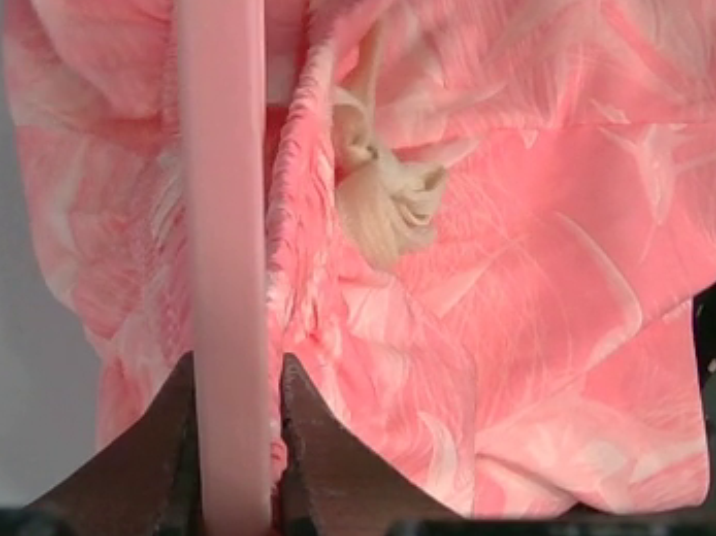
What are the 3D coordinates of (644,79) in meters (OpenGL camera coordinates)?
(0.096, 0.064, -0.286)

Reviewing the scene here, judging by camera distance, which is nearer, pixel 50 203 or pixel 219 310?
pixel 219 310

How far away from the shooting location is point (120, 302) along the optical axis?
8.03 inches

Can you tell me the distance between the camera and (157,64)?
0.22 meters

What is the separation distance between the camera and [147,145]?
0.22 meters

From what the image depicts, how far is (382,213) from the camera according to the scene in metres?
0.24

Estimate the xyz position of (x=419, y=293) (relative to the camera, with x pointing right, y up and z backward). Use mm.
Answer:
(20, -8, -278)

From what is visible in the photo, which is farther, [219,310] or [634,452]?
[634,452]

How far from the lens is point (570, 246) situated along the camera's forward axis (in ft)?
0.94

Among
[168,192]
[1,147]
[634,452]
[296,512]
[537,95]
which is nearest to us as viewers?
[296,512]

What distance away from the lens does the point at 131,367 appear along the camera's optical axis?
20.1 cm

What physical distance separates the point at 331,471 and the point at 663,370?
10.01 inches

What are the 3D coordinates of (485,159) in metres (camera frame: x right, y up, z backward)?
(0.042, 0.037, -0.279)

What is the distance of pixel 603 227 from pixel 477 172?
4.7 centimetres

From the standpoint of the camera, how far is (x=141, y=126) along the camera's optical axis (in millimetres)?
219

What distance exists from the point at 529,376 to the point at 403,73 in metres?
0.12

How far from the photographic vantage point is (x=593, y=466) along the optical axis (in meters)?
0.30

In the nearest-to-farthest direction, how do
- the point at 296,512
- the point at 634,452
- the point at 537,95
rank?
1. the point at 296,512
2. the point at 537,95
3. the point at 634,452

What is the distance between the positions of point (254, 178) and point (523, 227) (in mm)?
222

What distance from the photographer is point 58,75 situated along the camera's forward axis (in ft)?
0.76

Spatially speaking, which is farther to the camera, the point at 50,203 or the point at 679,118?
the point at 679,118

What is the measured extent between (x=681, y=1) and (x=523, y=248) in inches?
3.89
